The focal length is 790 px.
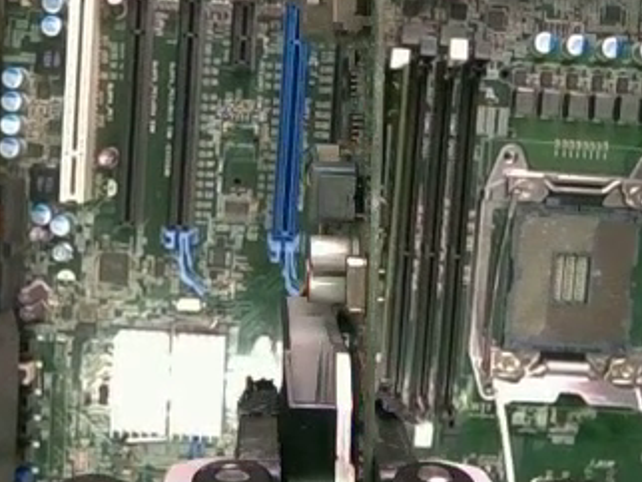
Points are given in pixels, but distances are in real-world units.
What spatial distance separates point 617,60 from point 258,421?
23.6cm

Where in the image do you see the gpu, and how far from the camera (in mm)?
[323, 369], 139 mm

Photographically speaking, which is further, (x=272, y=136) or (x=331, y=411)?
(x=272, y=136)

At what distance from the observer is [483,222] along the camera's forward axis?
12.42 inches

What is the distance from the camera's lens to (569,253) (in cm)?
31.9

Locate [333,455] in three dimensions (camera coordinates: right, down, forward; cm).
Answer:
(0.2, 3.5, 13.1)

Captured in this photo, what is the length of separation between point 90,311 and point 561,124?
0.660ft

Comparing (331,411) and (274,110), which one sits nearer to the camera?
(331,411)

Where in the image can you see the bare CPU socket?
(573, 271)

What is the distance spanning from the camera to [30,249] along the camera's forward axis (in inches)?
12.09

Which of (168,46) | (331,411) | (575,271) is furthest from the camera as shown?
(575,271)

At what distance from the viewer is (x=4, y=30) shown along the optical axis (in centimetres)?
29.5

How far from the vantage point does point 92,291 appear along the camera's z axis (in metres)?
0.31

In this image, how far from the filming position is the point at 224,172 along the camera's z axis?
0.31 metres

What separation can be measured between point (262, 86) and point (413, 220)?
0.08m

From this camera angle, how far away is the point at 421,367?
12.65 inches

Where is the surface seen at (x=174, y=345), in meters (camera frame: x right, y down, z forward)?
(-0.059, 0.041, 0.315)

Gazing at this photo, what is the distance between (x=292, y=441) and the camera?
0.433 feet

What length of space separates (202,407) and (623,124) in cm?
20.1
